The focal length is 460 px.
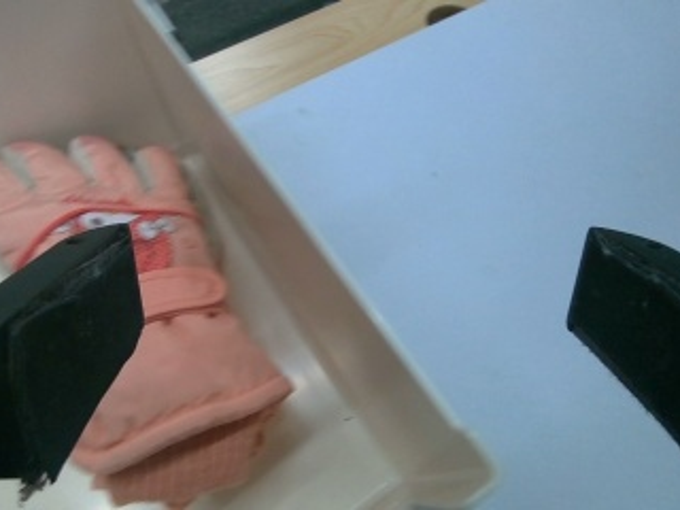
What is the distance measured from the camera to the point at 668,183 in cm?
33.7

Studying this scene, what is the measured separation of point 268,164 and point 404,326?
153mm

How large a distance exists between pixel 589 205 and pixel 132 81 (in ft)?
1.032

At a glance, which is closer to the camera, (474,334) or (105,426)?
(105,426)

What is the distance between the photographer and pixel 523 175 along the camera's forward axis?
1.112ft

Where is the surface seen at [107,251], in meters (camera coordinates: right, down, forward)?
(-0.042, -0.001, 0.081)

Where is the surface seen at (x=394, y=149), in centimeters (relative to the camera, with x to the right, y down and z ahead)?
(4.0, -7.9, 34.8)

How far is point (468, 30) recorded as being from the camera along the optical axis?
41.0 centimetres

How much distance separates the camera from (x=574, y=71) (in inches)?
15.31

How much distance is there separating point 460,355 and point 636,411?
10.2 cm

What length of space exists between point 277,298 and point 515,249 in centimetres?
16.1

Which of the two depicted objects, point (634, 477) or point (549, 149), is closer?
point (634, 477)

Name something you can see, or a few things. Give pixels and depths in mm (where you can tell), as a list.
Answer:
- box (321, 309)
- pink glove (162, 319): 194 mm

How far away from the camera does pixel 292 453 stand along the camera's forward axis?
0.812 ft

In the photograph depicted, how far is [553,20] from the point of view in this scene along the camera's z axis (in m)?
0.419

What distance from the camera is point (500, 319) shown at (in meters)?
0.289

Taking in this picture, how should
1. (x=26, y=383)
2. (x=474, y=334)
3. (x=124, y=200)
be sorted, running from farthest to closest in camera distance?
(x=474, y=334) > (x=124, y=200) > (x=26, y=383)

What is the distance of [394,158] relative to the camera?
344mm
